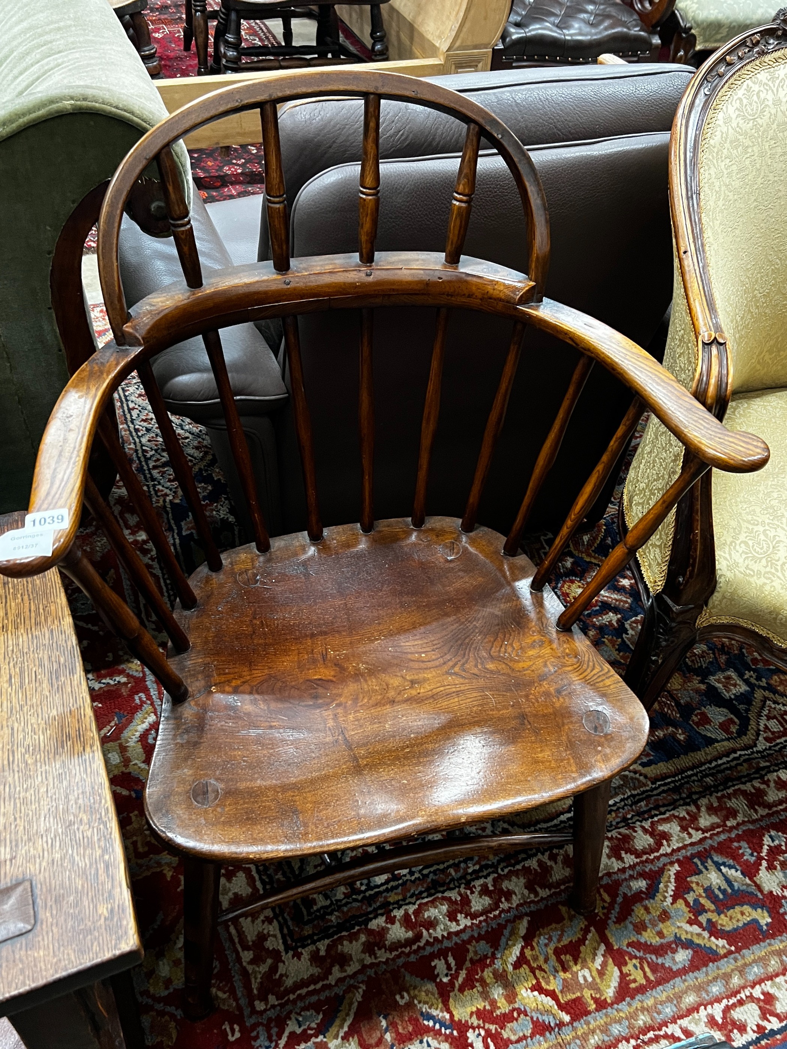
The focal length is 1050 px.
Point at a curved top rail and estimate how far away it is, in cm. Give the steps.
Pixel: (302, 91)
Opposite edges: (113, 176), (513, 135)
Apparent span = sqrt((513 - 113)**2 + (176 - 135)**2) = 402 px
True span ~ 42.9 cm
Distance = focal length * true span / apparent span = 1050 * 42.9 / 402 = 112.1 cm
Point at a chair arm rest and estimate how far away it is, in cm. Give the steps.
Pixel: (654, 387)
Opposite edges: (534, 303), (759, 469)
Apparent span = sqrt((759 - 534)**2 + (469 - 303)**2) = 280 px
True span ~ 30.1 cm
Distance = focal length * true span / apparent span = 1050 * 30.1 / 280 = 112.9 cm
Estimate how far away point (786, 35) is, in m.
1.42
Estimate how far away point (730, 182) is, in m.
1.41
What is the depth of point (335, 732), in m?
1.21
